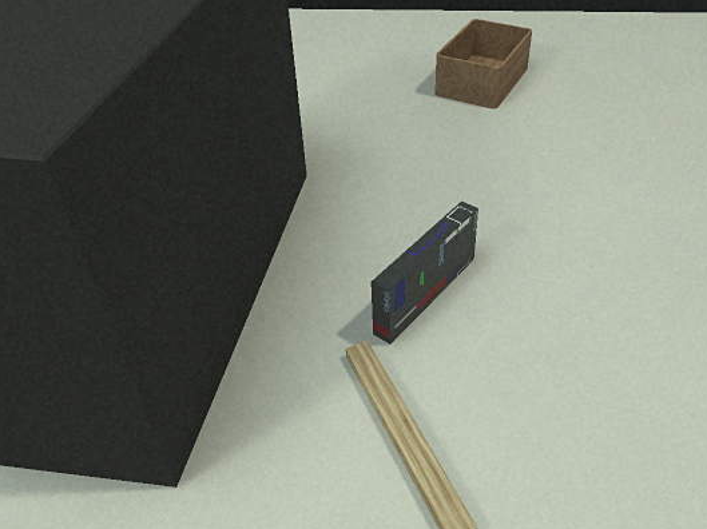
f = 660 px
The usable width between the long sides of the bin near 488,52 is 0.043 m.
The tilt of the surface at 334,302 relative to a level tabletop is 0 degrees.
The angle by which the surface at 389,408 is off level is 0 degrees.
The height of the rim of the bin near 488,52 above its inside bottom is 0.028 m.
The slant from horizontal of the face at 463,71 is 90 degrees.
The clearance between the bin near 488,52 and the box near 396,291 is 0.149 m.
